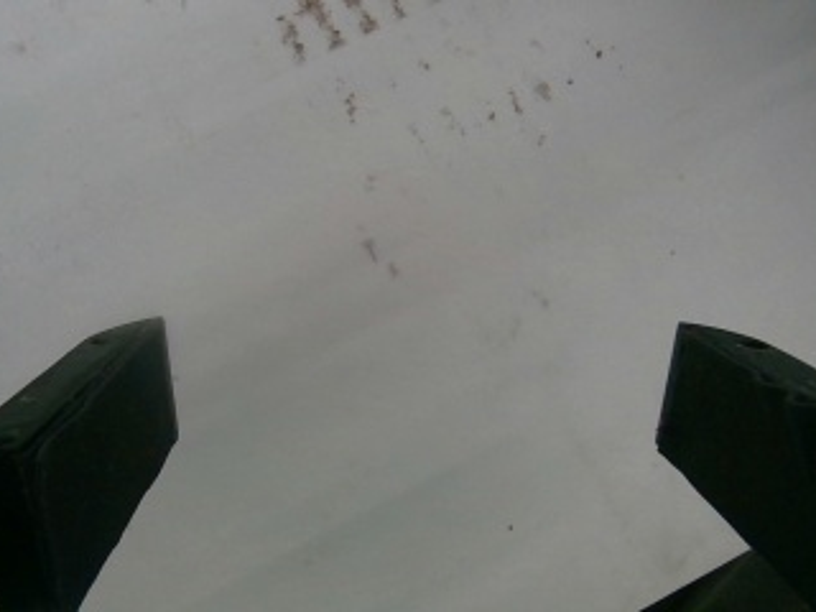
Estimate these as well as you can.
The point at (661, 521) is 0.000m above the tabletop.
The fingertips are 0.068m off the tabletop.
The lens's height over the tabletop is 0.179m.
